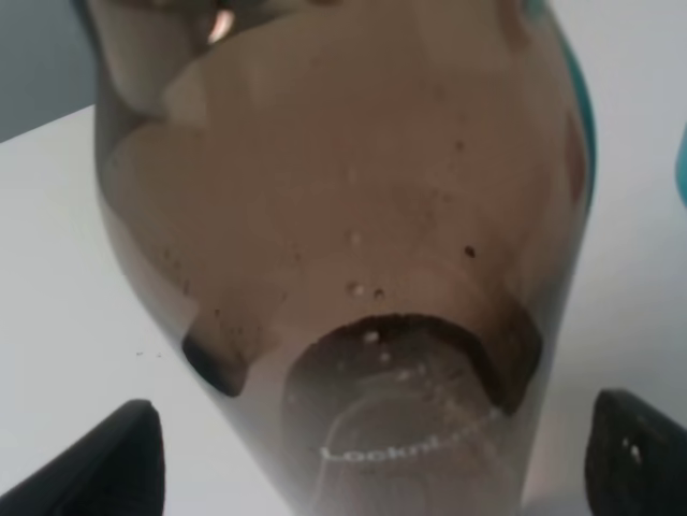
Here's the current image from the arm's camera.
Input: Which of the point at (123, 113) and the point at (97, 248) is at the greater distance from the camera?
Output: point at (123, 113)
Input: As seen in the photo, which lies farther from the camera: the point at (81, 209) or the point at (61, 443)?
Output: point at (81, 209)
Input: what depth is the point at (105, 142) at
(in centimeters)
Output: 34.9
